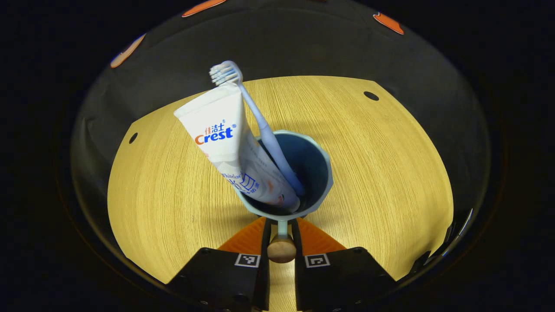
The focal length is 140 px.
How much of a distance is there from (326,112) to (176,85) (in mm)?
461

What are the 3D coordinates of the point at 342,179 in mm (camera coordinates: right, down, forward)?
(116, 42, 221)

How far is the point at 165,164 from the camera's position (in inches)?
10.22

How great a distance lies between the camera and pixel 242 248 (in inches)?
3.10

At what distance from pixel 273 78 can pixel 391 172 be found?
17.70 inches

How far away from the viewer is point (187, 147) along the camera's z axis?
0.281 metres

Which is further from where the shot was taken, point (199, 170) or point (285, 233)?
point (199, 170)

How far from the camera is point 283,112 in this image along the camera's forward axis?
31.2 cm

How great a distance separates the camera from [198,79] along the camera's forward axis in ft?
0.999

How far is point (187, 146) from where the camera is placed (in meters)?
0.282

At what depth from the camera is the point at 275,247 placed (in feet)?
0.276

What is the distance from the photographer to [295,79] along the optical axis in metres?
0.384

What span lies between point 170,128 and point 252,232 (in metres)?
0.417

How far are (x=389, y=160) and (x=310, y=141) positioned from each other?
23.9cm

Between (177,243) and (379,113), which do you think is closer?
(177,243)

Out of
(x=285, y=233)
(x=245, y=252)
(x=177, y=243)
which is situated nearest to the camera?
(x=245, y=252)

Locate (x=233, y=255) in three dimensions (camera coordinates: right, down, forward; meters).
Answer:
(-0.027, 0.069, 0.063)

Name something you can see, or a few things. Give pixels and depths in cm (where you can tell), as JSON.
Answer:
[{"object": "pale blue toothbrush", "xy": [260, 121]}, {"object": "blue-grey cup", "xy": [318, 173], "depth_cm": 13.8}, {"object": "white toothpaste tube", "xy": [221, 134]}, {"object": "wooden table", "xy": [381, 173], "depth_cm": 21.9}]
